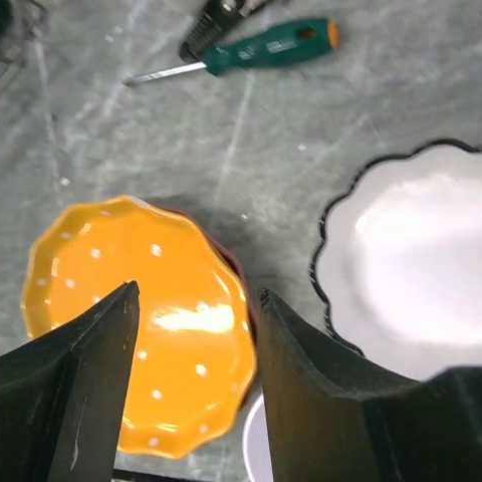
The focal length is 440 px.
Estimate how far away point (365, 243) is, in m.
0.29
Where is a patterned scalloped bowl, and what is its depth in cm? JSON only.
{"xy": [116, 240], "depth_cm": 32.1}
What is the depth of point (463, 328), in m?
0.27
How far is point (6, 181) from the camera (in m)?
0.40
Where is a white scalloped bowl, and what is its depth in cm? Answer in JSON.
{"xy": [459, 270], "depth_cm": 26.8}
